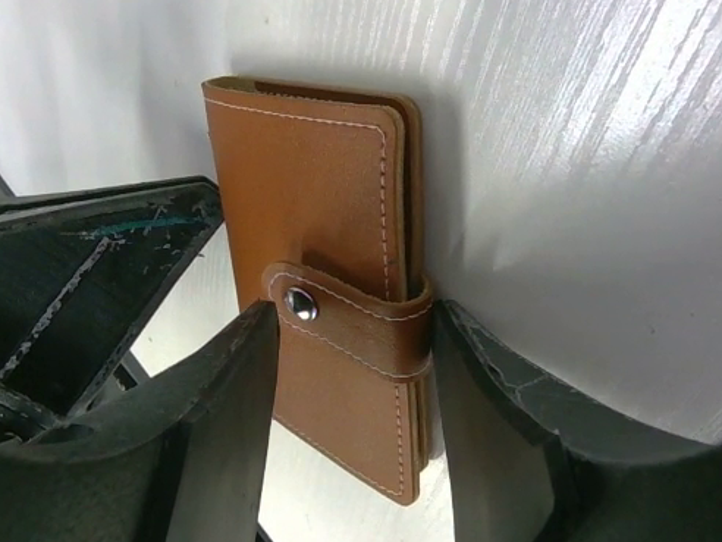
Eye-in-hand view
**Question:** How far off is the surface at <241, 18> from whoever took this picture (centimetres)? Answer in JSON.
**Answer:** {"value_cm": 17.0}

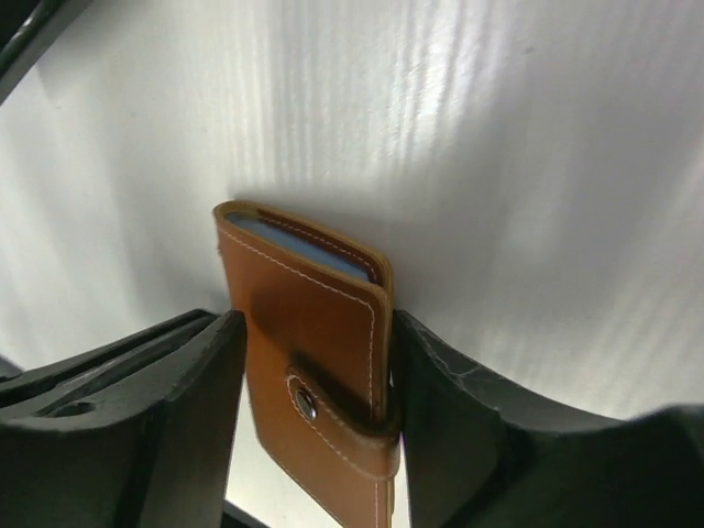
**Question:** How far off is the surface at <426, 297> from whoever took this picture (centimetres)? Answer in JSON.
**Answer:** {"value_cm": 14.3}

